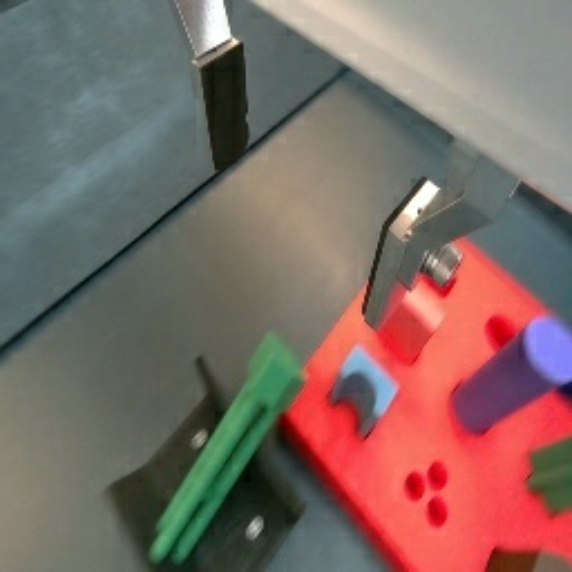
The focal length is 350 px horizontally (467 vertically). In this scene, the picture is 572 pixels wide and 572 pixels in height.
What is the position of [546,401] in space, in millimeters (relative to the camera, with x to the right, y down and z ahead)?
(234, 76, 303)

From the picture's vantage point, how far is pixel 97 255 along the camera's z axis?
15.21 inches

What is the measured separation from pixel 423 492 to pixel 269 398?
5.48 inches

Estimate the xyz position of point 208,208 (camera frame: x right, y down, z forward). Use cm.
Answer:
(-8.8, -7.2, 43.5)

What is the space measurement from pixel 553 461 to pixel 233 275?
0.312 m

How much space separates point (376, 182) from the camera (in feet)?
1.514

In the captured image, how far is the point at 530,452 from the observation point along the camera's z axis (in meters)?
0.282

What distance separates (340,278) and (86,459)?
11.48 inches

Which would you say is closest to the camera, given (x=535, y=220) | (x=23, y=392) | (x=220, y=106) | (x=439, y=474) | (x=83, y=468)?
(x=220, y=106)

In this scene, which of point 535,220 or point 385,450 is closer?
point 385,450

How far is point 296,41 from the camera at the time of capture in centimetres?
49.6

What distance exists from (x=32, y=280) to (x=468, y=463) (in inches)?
16.99

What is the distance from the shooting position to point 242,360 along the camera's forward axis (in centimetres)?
36.0

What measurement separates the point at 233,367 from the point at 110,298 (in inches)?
5.94

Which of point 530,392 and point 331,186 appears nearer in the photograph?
point 530,392

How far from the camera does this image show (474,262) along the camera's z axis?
0.357m

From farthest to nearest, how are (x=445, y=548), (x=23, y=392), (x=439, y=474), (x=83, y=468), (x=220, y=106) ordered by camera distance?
(x=23, y=392)
(x=83, y=468)
(x=439, y=474)
(x=445, y=548)
(x=220, y=106)

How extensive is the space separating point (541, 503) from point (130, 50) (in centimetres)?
51.3

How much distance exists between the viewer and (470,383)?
273mm

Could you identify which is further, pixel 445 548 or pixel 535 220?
pixel 535 220

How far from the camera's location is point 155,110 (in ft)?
1.337

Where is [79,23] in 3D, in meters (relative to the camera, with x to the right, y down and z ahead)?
(-0.212, -0.209, 0.367)

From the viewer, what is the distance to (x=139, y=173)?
0.403 meters
